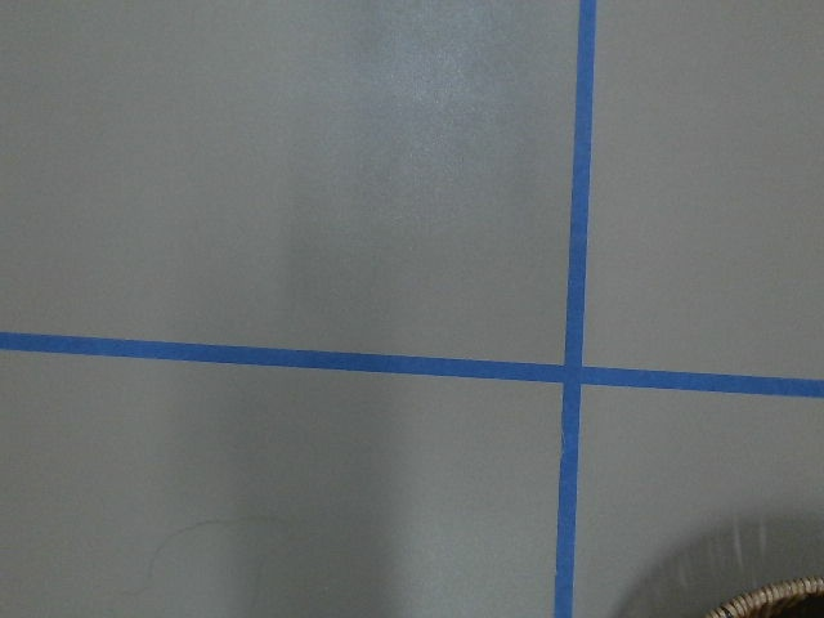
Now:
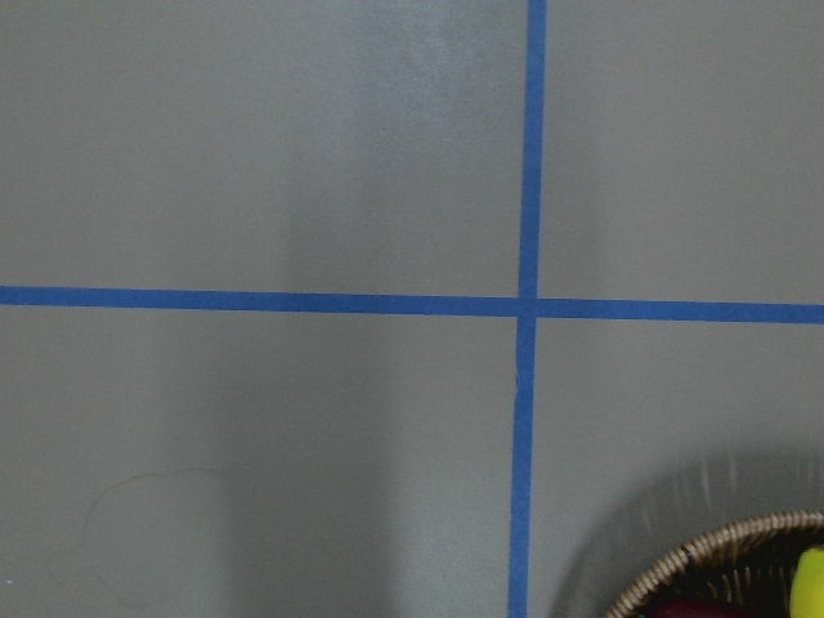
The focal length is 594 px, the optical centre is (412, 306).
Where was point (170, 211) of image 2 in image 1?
[245, 274]
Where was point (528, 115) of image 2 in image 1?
[577, 197]
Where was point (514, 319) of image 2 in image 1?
[559, 385]
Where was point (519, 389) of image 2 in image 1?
[565, 451]
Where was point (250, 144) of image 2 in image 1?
[321, 215]
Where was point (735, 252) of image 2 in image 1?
[766, 330]
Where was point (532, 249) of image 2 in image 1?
[579, 320]
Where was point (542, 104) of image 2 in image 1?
[590, 188]
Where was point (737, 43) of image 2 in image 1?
[768, 138]
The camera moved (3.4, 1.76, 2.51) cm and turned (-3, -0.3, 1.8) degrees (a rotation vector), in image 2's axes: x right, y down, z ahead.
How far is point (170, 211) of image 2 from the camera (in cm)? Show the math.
Same point in image 1: (245, 274)
Lens distortion: small
With the camera's turn undone = (245, 274) rotated by (3, 0.3, -1.8) degrees = (246, 248)
Parallax in x = 246 − 170 = 76 px
Pixels from centre = 246 − 412 = -166 px
Depth = (focal length × move right − pixels from centre × move ahead) / parallax = (594 × 3.4 − (-166) × 2.51) / 76 = (2019.6 − (-416.66)) / 76 = 2436.26 / 76 = 32.1 cm
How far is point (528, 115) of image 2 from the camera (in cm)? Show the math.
Same point in image 1: (577, 197)
Lens distortion: small
With the camera's turn undone = (577, 197) rotated by (3, 0.3, -1.8) degrees = (578, 159)
Parallax in x = 578 − 528 = 50 px
Pixels from centre = 578 − 412 = 166 px
Depth = (focal length × move right − pixels from centre × move ahead) / parallax = (594 × 3.4 − 166 × 2.51) / 50 = (2019.6 − 416.66) / 50 = 1602.94 / 50 = 32.1 cm
